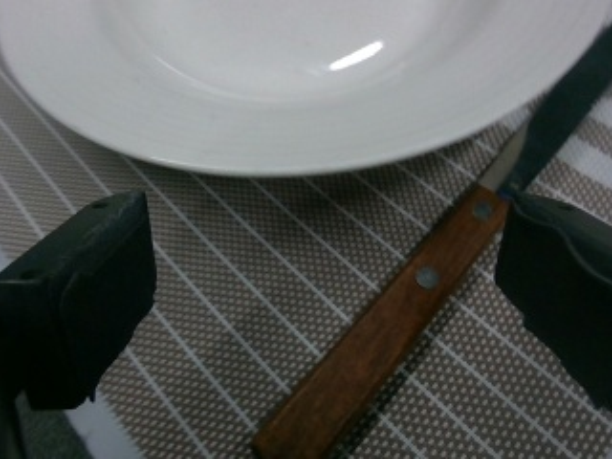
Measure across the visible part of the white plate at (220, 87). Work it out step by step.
True size ≈ 15.1 cm
Edge pixels: (25, 87), (544, 87)
Size in the image = 544 − 25 = 519 px
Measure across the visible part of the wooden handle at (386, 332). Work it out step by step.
True size ≈ 1.5 cm
Edge pixels: (364, 313), (408, 351)
Size in the image = √((408 − 364)² + (351 − 313)²) = 58 px
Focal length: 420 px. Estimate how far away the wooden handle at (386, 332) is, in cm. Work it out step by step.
Distance = focal length × true size ÷ size in the image = 420 × 1.5 ÷ 58 = 10.9 cm
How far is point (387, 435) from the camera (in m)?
0.107
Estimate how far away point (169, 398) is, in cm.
11.6
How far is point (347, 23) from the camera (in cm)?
17.2
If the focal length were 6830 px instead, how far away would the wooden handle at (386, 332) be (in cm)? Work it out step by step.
Distance = focal length × true size ÷ size in the image = 6830 × 1.5 ÷ 58 = 176.6 cm
